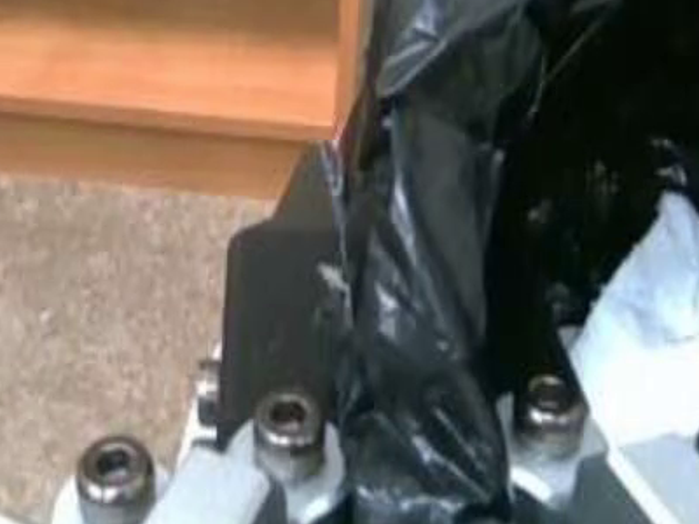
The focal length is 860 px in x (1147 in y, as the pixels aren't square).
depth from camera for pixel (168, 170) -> Roughly 0.626 m.
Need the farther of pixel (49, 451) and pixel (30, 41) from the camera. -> Pixel (30, 41) is the farther one.
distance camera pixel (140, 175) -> Looks like 0.628 m.
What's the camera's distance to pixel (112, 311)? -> Somewhere near 0.562 m.
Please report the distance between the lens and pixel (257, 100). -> About 0.603 m.
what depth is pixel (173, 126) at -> Its depth is about 0.596 m.
